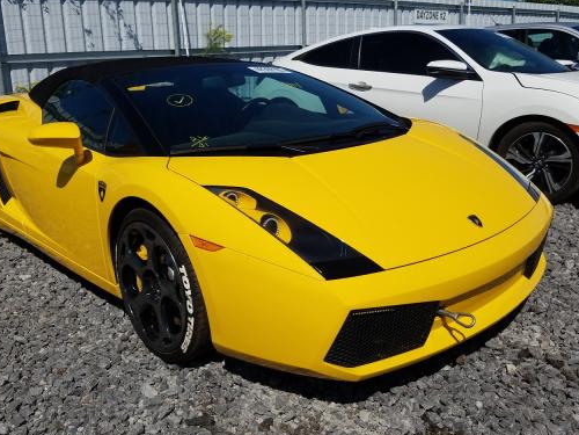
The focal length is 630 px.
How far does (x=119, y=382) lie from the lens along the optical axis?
262 cm

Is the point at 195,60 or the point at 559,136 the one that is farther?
the point at 559,136

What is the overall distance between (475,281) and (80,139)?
187 cm

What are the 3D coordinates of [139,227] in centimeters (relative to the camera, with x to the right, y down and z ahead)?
(-63, 4, 261)

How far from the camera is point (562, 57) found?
7235 mm

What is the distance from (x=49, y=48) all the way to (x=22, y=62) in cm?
44

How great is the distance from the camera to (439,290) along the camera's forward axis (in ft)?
7.23

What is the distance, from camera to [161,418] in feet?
7.83

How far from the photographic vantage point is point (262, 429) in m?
2.32

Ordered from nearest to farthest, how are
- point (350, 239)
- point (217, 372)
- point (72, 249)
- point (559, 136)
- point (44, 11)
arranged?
point (350, 239) < point (217, 372) < point (72, 249) < point (559, 136) < point (44, 11)

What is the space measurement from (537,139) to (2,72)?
20.8 feet

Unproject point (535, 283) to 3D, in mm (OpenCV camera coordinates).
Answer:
(1080, 290, 2821)

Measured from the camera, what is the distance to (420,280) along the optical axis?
2175 mm

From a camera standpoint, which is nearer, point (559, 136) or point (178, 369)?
point (178, 369)

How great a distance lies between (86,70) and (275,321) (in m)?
2.06

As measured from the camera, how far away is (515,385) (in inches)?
100

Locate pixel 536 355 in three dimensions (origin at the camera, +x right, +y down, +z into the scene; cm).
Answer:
(107, 60, 277)

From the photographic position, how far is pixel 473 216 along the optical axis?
254 cm

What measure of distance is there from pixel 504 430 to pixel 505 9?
1602cm

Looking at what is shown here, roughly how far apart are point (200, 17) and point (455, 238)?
27.5ft

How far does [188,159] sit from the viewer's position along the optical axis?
2.60 m

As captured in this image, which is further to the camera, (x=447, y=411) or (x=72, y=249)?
(x=72, y=249)

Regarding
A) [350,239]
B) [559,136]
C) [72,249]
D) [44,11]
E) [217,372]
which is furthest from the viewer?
[44,11]
